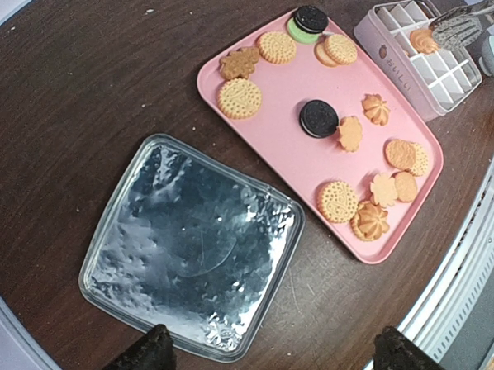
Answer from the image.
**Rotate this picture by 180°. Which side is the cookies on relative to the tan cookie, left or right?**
Right.

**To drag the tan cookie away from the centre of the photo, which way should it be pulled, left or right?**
Right.

